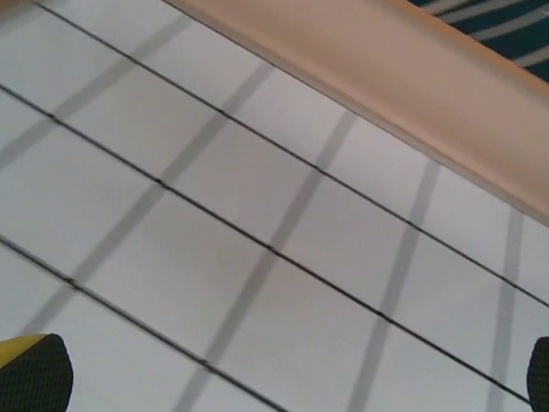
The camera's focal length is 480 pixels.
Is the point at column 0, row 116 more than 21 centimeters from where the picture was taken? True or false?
true
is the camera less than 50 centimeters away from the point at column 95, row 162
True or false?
true
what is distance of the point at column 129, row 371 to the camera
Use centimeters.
29.1 centimeters
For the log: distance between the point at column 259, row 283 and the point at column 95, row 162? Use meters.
0.155 meters
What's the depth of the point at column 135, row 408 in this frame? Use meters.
0.281 meters
